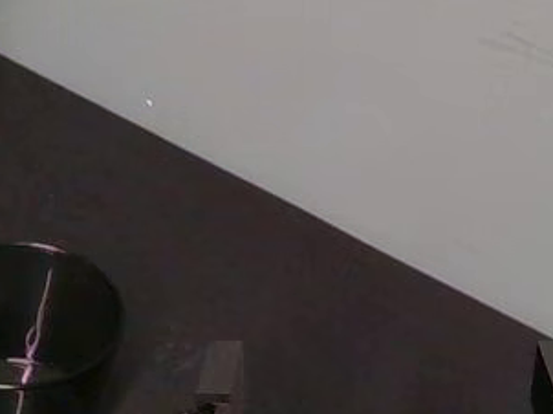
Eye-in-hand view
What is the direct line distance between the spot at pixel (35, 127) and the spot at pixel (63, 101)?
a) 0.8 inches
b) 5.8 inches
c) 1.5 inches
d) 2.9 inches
c) 1.5 inches
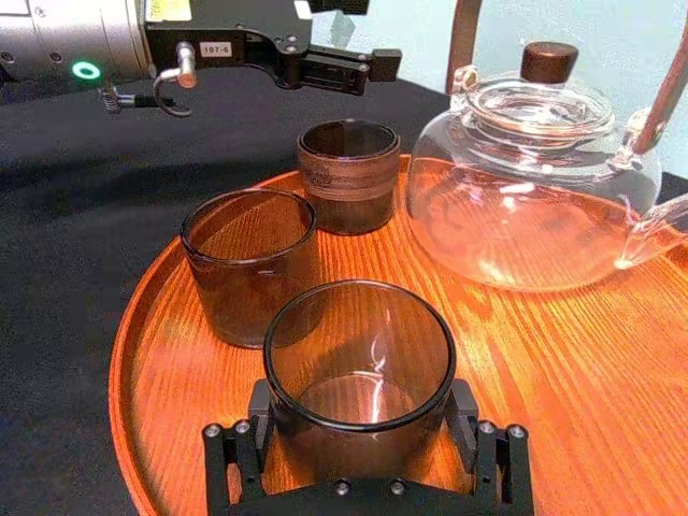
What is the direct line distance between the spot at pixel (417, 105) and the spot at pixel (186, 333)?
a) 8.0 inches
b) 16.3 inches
b) 16.3 inches
